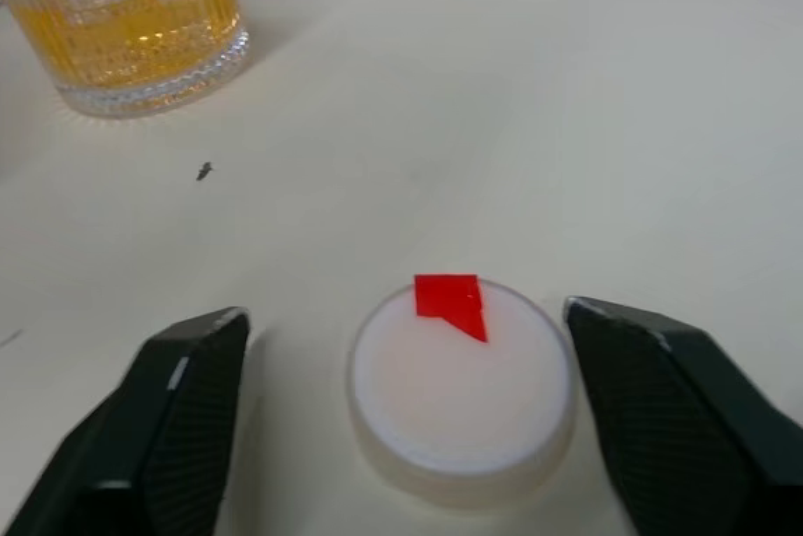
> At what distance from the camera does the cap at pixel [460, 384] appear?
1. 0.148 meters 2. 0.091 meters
2
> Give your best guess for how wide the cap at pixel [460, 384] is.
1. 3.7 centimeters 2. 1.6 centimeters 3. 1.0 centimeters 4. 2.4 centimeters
1
